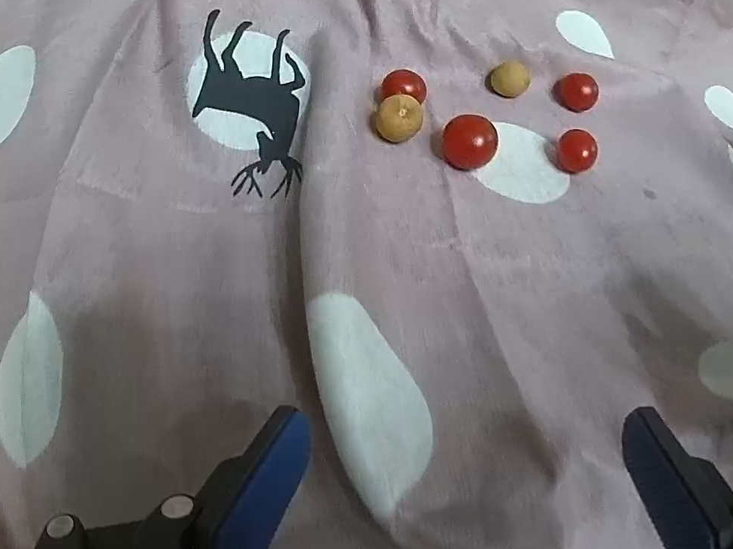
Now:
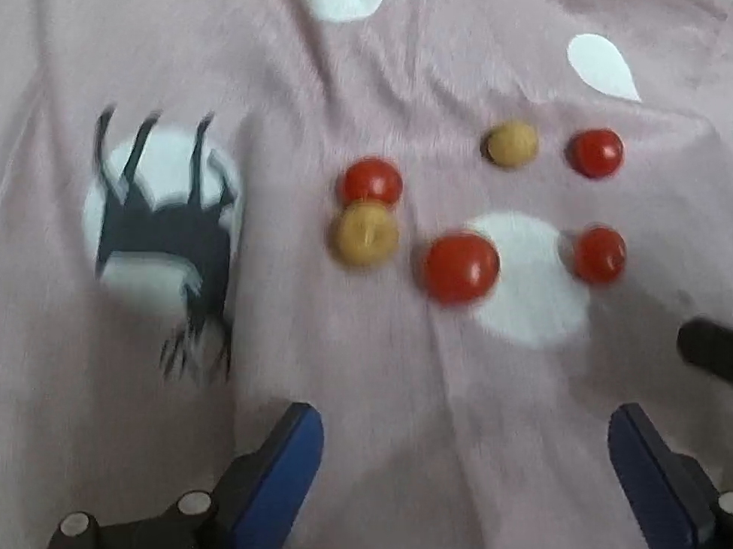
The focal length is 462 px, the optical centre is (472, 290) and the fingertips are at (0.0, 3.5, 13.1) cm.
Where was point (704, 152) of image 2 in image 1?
[668, 99]
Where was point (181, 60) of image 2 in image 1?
out of view
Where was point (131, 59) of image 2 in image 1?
out of view
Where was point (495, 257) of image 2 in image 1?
[495, 136]
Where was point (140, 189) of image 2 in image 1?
[234, 66]
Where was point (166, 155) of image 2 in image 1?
[255, 48]
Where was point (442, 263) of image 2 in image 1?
[453, 133]
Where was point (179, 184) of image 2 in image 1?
[262, 68]
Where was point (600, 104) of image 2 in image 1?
[580, 56]
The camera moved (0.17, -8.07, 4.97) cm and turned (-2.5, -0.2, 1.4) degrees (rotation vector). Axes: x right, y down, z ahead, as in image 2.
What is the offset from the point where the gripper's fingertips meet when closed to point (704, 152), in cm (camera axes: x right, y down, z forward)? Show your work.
Same point in image 1: (668, 99)
Lens distortion: too large to triangulate
Depth by eye: about 27.2 cm
Right of the camera: about 15.5 cm
Down from the camera: about -9.3 cm
From the fingertips = (right, down, depth) - fingertips = (15.5, -9.3, 27.2) - (0.0, 3.5, 13.1) = (15.5, -12.8, 14.1) cm
Between the fingers? no
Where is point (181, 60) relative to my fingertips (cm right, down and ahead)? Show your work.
Same point in image 1: out of view, so can't triangulate
Depth by eye: about 14.2 cm
Right of the camera: about -11.7 cm
Down from the camera: about -9.3 cm
From the fingertips = (right, down, depth) - fingertips = (-11.7, -9.3, 14.2) - (0.0, 3.5, 13.1) = (-11.7, -12.8, 1.1) cm
Between the fingers? no
